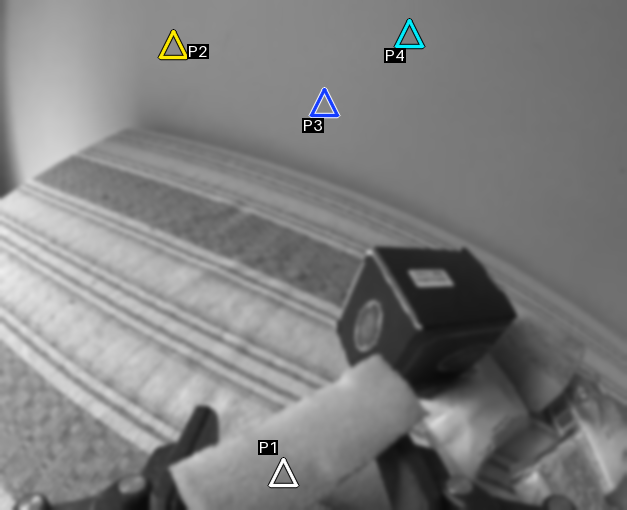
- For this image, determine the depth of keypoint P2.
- 30.0 cm
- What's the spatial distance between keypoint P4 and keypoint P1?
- 29.4 cm
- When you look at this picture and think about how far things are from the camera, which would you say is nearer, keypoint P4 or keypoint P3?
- keypoint P4
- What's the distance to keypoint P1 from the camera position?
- 7.3 cm
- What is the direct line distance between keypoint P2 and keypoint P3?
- 16.7 cm
